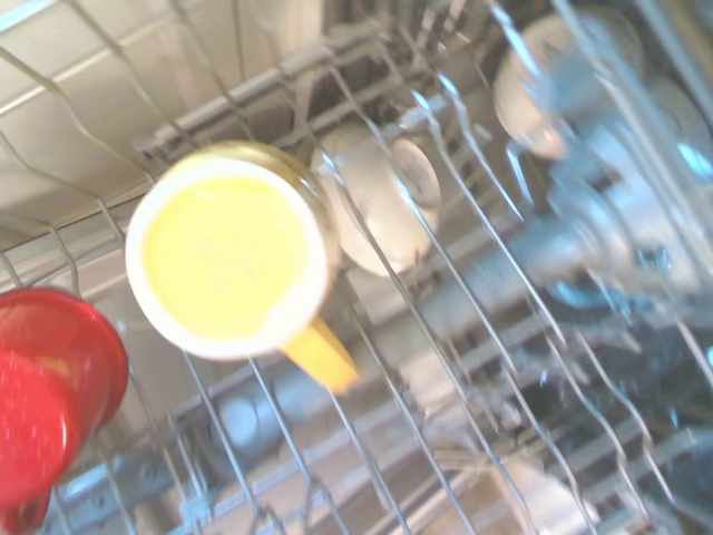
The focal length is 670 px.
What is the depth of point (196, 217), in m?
0.28
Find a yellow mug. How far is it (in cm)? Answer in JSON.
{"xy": [234, 245], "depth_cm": 27.9}
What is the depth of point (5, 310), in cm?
34.6
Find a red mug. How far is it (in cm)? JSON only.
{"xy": [78, 370], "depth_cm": 32.6}
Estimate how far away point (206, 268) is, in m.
0.28
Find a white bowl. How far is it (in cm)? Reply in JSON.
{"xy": [360, 155], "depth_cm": 41.1}
